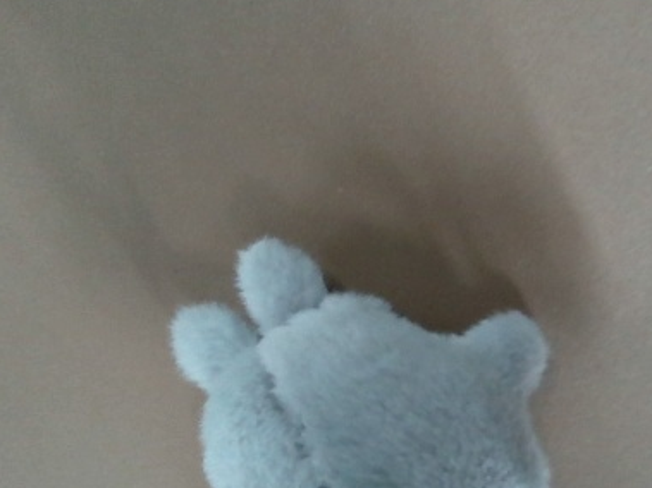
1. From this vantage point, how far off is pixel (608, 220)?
From the viewpoint of this photo, pixel (608, 220) is 173 mm away.
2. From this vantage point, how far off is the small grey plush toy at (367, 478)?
From the viewpoint of this photo, the small grey plush toy at (367, 478) is 135 mm away.
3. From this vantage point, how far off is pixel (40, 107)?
From the viewpoint of this photo, pixel (40, 107) is 214 mm away.
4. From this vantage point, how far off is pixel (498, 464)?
From the viewpoint of this photo, pixel (498, 464) is 137 mm away.
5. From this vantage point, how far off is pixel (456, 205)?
From the viewpoint of this photo, pixel (456, 205) is 185 mm away.
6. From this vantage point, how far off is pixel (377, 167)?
From the viewpoint of this photo, pixel (377, 167) is 189 mm away.
